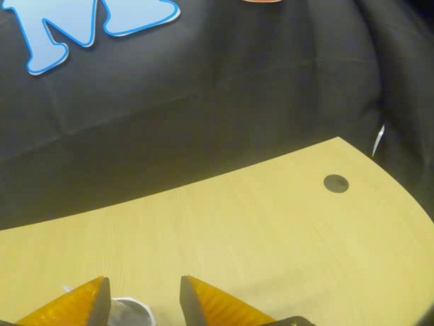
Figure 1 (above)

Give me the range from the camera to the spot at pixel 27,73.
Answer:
33.3 cm
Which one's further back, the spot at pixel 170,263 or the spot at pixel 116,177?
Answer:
the spot at pixel 116,177
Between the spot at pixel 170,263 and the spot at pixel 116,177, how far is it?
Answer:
27.2 cm
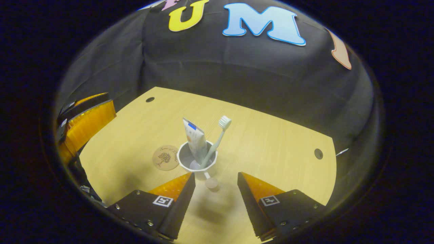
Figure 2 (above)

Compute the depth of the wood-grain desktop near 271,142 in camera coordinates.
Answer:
31.8 cm
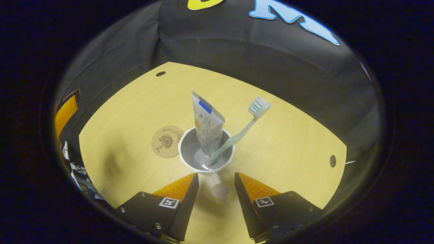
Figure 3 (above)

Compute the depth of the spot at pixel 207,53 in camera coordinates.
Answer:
44.3 cm
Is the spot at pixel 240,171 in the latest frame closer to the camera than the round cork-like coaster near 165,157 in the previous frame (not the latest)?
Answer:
yes
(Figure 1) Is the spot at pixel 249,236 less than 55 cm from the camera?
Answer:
yes
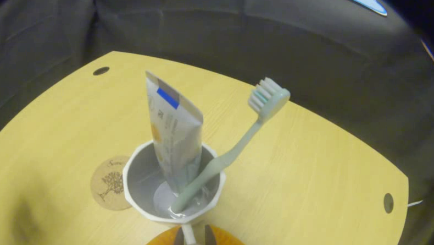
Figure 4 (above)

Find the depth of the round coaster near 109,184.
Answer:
20.6 cm
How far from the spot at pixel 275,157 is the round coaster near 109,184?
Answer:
25.4 cm
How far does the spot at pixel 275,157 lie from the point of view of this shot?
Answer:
27.2 cm
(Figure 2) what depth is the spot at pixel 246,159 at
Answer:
28.2 cm
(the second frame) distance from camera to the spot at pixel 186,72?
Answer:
55.4 cm
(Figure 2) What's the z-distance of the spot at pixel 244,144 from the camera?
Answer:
32.0 cm
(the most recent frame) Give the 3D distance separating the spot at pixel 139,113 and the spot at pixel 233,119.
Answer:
17.4 cm
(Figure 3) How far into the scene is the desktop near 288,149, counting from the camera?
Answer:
22.8 cm
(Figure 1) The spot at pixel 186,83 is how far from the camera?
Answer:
42.9 cm
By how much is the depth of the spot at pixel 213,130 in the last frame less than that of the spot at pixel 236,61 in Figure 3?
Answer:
8.5 cm
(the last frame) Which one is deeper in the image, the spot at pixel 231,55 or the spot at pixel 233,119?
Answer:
the spot at pixel 231,55
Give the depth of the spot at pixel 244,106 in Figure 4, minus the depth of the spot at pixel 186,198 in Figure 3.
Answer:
28.2 cm
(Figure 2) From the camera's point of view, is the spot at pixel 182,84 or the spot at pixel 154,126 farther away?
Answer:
the spot at pixel 182,84
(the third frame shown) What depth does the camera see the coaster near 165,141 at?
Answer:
24.5 cm
